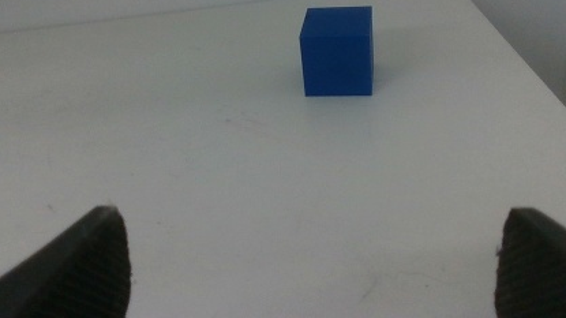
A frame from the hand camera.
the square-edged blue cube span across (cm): 5.0
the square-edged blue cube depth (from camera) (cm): 43.1
